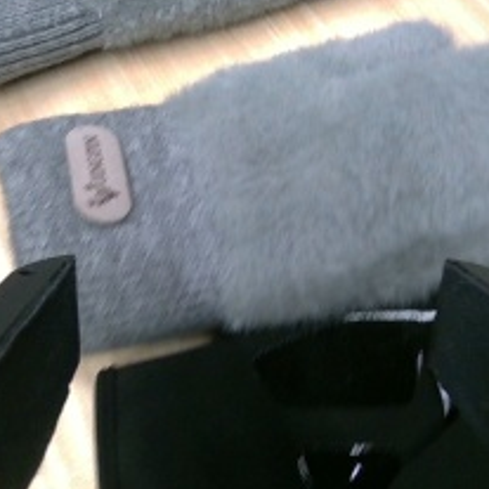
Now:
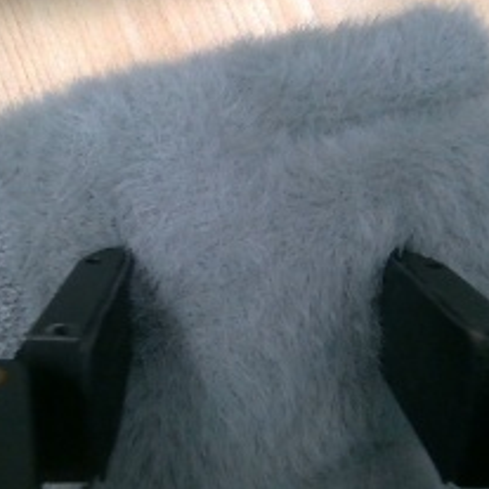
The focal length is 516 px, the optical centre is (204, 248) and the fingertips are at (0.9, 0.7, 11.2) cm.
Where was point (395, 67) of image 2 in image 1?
[391, 44]
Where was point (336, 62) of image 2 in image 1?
[357, 47]
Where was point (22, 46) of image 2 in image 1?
[165, 78]
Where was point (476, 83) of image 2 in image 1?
[440, 43]
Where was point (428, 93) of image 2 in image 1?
[414, 56]
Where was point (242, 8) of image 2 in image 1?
[289, 39]
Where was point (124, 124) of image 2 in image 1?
[245, 80]
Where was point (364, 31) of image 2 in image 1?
[369, 34]
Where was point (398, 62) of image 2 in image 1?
[392, 42]
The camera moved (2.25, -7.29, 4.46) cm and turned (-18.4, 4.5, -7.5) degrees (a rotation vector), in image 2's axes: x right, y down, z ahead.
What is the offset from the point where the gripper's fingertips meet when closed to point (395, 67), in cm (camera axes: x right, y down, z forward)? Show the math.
In image 1: (391, 44)
Lens distortion: small
Corrected for the turn = (391, 44) rotated by (18.4, -4.5, 7.5) degrees = (419, -142)
Disparity in y = -142 - 67 = -209 px
Pixels from centre = -142 - 248 = -390 px
Depth = (focal length * move down - pixels from centre * move ahead) / disparity = (516 * (-7.29) - (-390) * 4.46) / (-209) = (-3761.64 - (-1739.4)) / (-209) = -2022.24 / (-209) = 9.7 cm
Right of the camera = (x - centre x) * depth / focal length = (395 - 204) * 9.7 / 516 = 3.6 cm
Down from the camera = (y - centre y) * depth / focal length = (67 - 248) * 9.7 / 516 = -3.4 cm
From the fingertips = (right, down, depth) - fingertips = (3.6, -3.4, 9.7) - (0.9, 0.7, 11.2) = (2.7, -4.1, -1.5) cm
Would the fingertips close on that exact spot? no
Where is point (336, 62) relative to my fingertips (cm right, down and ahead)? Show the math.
In image 1: (357, 47)
Lens distortion: small
Corrected for the turn = (357, 47) rotated by (18.4, -4.5, 7.5) degrees = (380, -145)
Disparity in y = -145 - 62 = -207 px
Pixels from centre = -145 - 248 = -393 px
Depth = (focal length * move down - pixels from centre * move ahead) / disparity = (516 * (-7.29) - (-393) * 4.46) / (-207) = (-3761.64 - (-1752.78)) / (-207) = -2008.86 / (-207) = 9.7 cm
Right of the camera = (x - centre x) * depth / focal length = (336 - 204) * 9.7 / 516 = 2.5 cm
Down from the camera = (y - centre y) * depth / focal length = (62 - 248) * 9.7 / 516 = -3.5 cm
From the fingertips = (right, down, depth) - fingertips = (2.5, -3.5, 9.7) - (0.9, 0.7, 11.2) = (1.6, -4.2, -1.5) cm
Would the fingertips close on that exact spot? no
